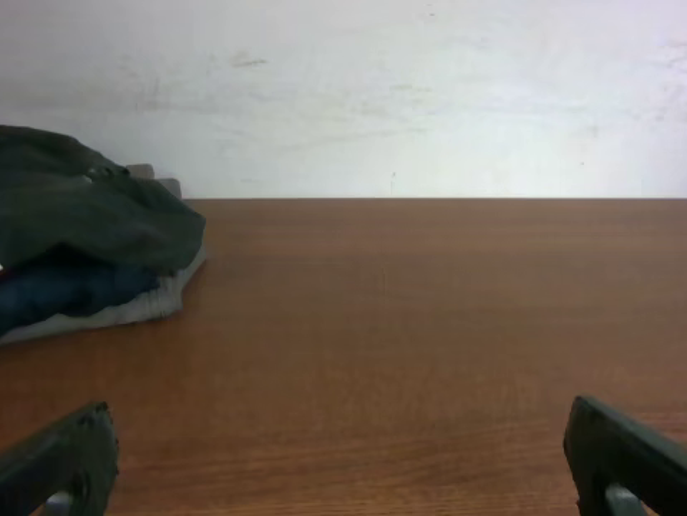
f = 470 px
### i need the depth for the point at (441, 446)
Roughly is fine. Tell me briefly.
The range from the camera to the point at (441, 446) is 30 centimetres.

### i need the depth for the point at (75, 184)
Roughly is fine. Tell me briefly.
The range from the camera to the point at (75, 184) is 37 centimetres.

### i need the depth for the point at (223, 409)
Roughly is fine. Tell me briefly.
The range from the camera to the point at (223, 409) is 32 centimetres.

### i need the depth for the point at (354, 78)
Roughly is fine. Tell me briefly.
The range from the camera to the point at (354, 78) is 56 centimetres.

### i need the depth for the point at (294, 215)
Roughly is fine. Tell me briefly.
The range from the camera to the point at (294, 215) is 58 centimetres.

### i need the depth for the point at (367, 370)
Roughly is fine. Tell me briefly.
The range from the camera to the point at (367, 370) is 35 centimetres.

